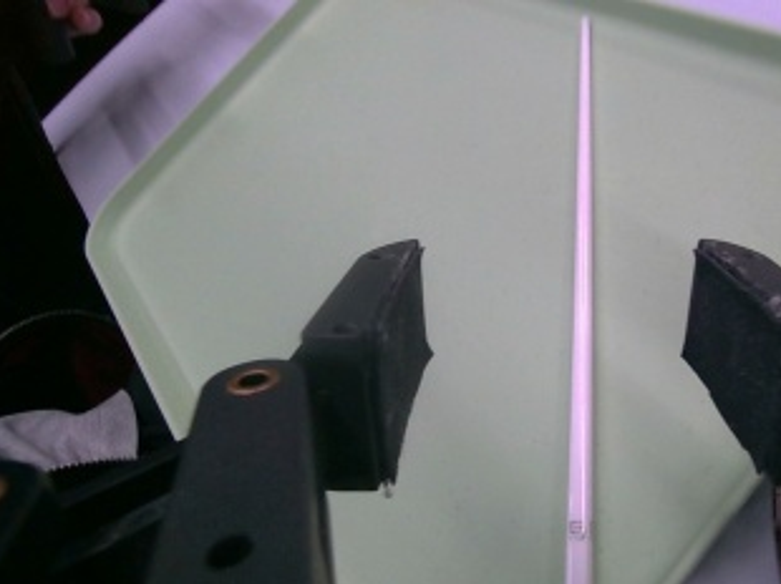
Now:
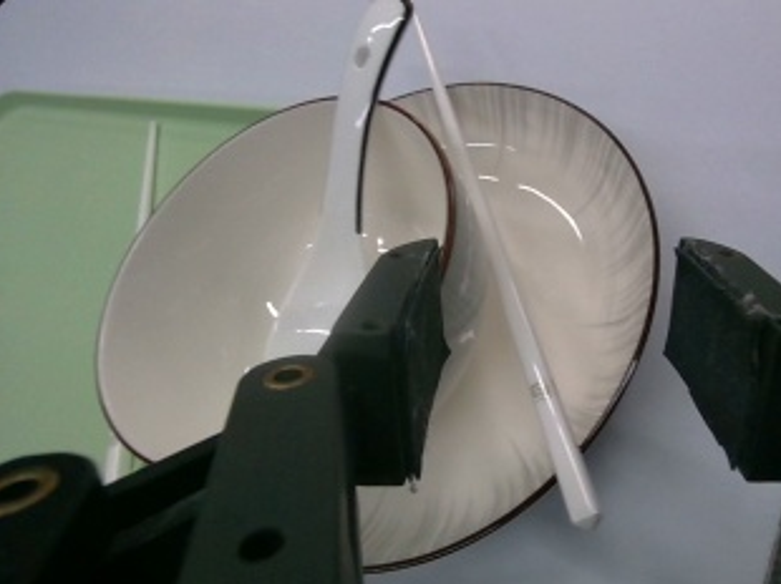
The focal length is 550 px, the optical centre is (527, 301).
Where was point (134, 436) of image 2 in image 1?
out of view
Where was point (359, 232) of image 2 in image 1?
out of view
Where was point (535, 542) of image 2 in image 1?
out of view
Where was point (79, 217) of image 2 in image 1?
[472, 131]
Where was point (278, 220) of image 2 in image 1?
out of view
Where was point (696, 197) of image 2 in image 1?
out of view
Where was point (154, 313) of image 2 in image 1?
out of view
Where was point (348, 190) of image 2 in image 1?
out of view
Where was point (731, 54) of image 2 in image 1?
out of view
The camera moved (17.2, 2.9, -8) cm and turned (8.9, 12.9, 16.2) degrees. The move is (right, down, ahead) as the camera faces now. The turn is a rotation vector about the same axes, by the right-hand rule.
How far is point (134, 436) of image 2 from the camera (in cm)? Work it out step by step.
Same point in image 1: out of view, so can't triangulate
Depth ≈ 13.8 cm
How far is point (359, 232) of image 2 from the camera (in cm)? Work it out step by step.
Same point in image 1: out of view, so can't triangulate
Depth ≈ 17.0 cm
